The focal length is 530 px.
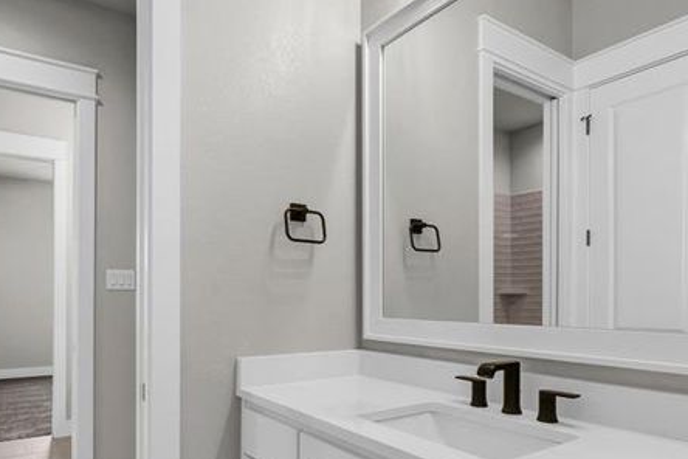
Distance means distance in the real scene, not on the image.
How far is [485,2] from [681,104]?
68 centimetres

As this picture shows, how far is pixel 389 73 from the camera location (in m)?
1.95

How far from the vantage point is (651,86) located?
48.4 inches

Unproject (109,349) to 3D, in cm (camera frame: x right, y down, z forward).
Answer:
(-133, 69, 281)

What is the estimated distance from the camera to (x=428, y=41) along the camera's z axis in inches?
71.8

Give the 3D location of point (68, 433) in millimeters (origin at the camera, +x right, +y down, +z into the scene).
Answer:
(-2191, 1627, 3854)

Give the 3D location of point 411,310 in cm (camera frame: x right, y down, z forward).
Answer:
(22, 29, 177)

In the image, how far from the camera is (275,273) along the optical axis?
1728 mm

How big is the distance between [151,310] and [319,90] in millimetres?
966

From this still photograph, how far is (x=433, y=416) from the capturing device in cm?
143

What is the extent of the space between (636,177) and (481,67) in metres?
0.60

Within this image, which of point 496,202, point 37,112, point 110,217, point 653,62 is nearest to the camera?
point 653,62

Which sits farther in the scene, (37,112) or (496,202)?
(37,112)

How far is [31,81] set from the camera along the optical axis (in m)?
2.76

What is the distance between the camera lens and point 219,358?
158 centimetres

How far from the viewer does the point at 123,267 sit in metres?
2.94

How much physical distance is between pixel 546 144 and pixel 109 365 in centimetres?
248

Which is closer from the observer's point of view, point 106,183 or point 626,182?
point 626,182

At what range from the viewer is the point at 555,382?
52.5 inches

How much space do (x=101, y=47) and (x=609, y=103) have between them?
2786 millimetres

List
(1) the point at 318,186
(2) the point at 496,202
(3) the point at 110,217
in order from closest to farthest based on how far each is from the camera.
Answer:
1. (2) the point at 496,202
2. (1) the point at 318,186
3. (3) the point at 110,217

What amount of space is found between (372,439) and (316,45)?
4.60 ft
